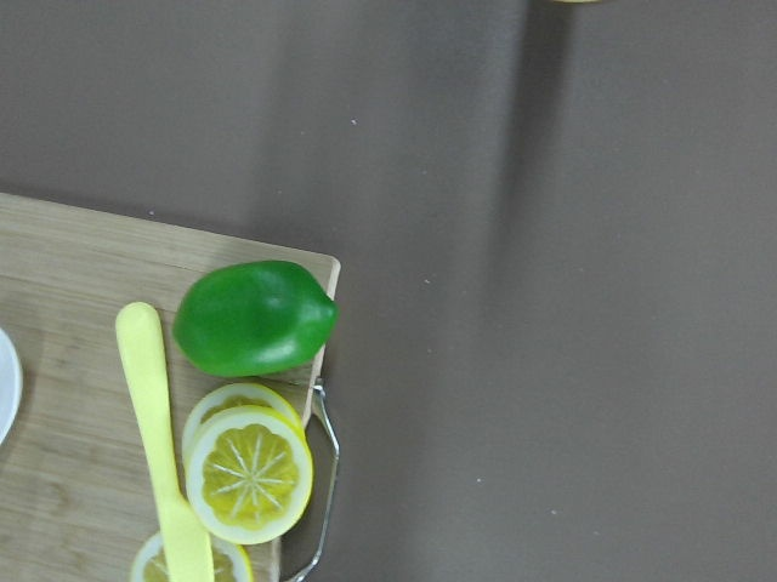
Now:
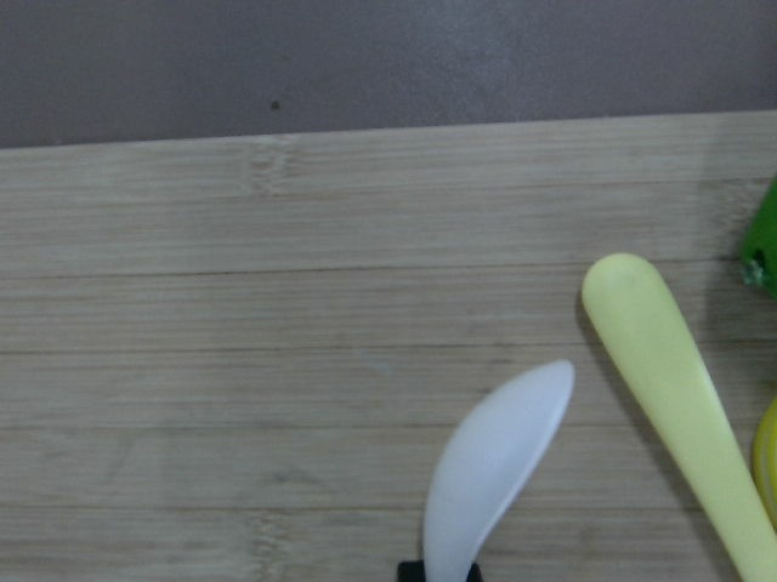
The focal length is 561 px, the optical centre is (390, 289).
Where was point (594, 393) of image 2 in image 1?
[117, 376]
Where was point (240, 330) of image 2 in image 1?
out of view
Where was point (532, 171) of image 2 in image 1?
[117, 245]
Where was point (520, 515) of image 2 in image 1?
[64, 432]
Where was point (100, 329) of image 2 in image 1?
out of view
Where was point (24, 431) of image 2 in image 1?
out of view
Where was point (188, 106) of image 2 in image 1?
out of view
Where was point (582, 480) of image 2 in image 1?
[99, 421]
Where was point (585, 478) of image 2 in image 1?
[101, 420]
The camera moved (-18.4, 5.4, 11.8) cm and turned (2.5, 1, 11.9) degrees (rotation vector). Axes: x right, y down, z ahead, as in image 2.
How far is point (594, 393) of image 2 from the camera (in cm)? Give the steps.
In image 1: (117, 376)
Lens distortion: small
With the camera's turn undone = (117, 376) rotated by (-2.5, -1, -11.9) degrees = (129, 459)
Shift in x = 129 − 594 = -465 px
Pixels from centre = 129 − 390 = -261 px
Depth = (focal length × move right − pixels from centre × move ahead) ÷ shift = (561 × (-18.4) − (-261) × 11.8) ÷ (-465) = (-10322.4 − (-3079.8)) ÷ (-465) = -7242.6 ÷ (-465) = 15.6 cm
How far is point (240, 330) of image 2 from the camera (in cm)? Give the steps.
In image 1: out of view, so can't triangulate
Estimated depth ≈ 16.4 cm
